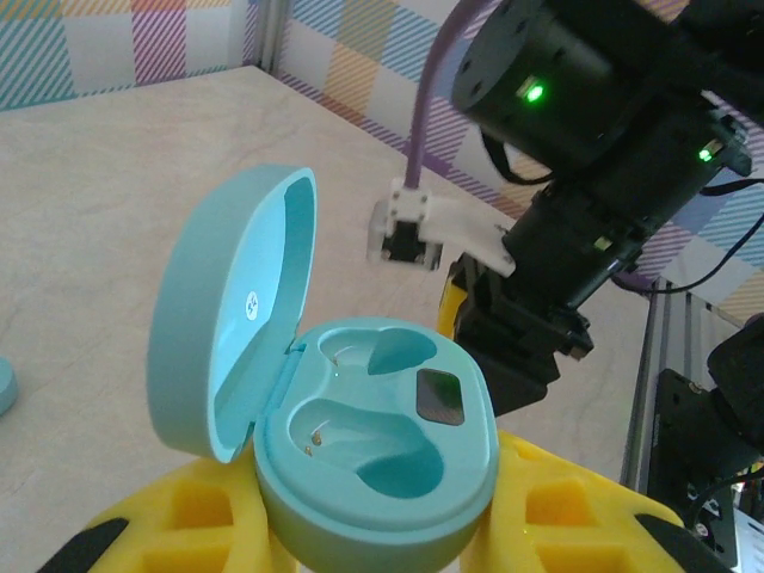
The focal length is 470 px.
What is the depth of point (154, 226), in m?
0.44
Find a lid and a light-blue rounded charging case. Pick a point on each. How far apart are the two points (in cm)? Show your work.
Lid: pixel (240, 233), depth ≈ 5.9 cm
Light-blue rounded charging case: pixel (346, 486), depth ≈ 6.2 cm
Gap across the image ≈ 3.6 cm
Depth gap = 6.2 - 5.9 = 0.3 cm
Total distance = √(gap across the image² + depth gap²) = √(3.6² + 0.3²) = 3.6 cm
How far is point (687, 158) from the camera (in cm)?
20.2
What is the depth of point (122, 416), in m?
0.31
